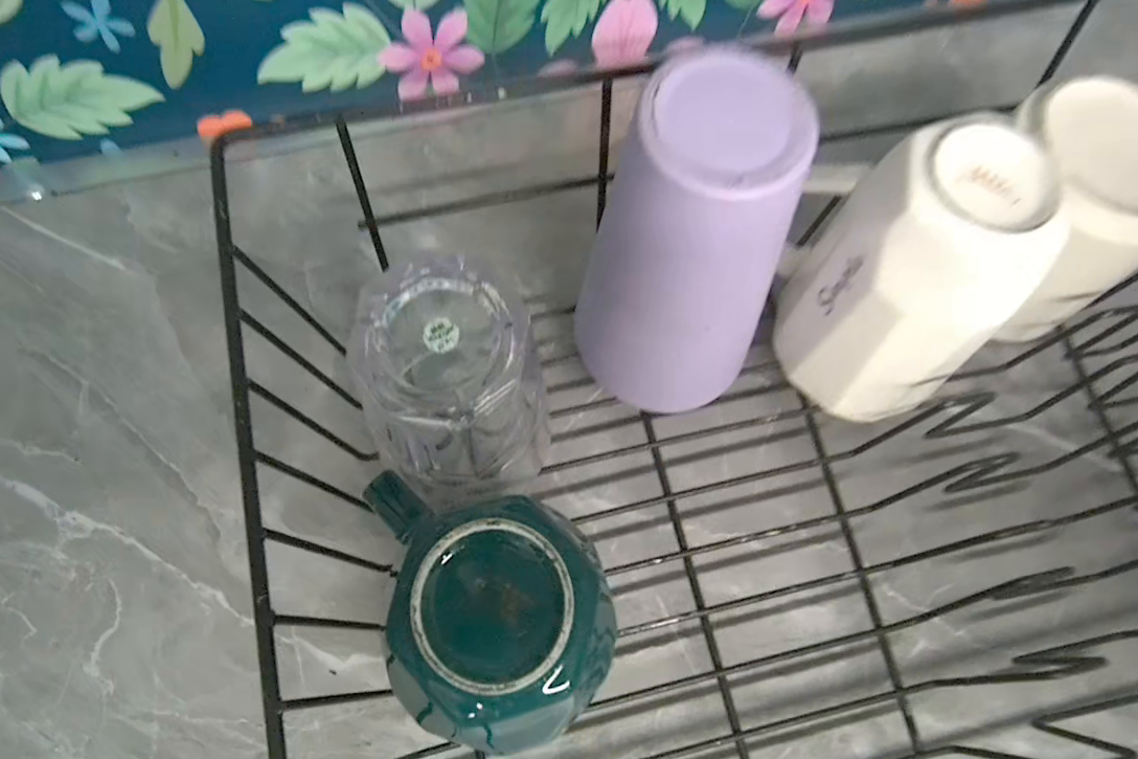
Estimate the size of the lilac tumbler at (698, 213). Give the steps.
True span ≈ 13.8 cm
Edges: (634, 404), (752, 54)
Span in pixels = √((752 - 634)² + (404 - 54)²) = 369 px
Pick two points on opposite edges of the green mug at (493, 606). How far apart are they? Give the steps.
True span ≈ 6.2 cm
Edges: (387, 620), (609, 591)
Span in pixels = √((609 - 387)² + (620 - 591)²) = 224 px
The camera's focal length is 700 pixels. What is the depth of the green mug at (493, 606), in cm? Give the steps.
Distance from the camera = focal length × true span / span in pixels = 700 × 6.2 / 224 = 19.4 cm
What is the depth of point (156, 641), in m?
0.32
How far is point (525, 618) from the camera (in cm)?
19.1
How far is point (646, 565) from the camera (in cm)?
30.8
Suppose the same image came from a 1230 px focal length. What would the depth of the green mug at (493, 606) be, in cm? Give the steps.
Distance from the camera = focal length × true span / span in pixels = 1230 × 6.2 / 224 = 34.0 cm
